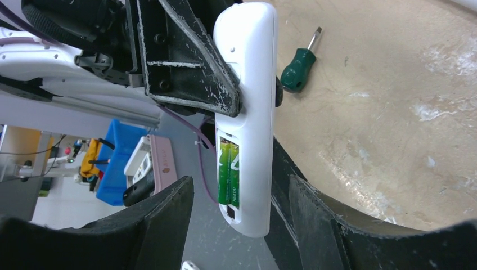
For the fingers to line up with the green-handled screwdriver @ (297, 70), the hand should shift 7.5 cm to the right.
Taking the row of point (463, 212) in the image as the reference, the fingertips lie above it.
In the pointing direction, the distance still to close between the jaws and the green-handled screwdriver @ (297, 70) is 20.7 cm.
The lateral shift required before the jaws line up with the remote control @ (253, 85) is 0.7 cm to the right.
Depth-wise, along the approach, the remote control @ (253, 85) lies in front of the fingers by 2.2 cm.
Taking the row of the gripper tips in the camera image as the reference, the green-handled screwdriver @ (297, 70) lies above it.
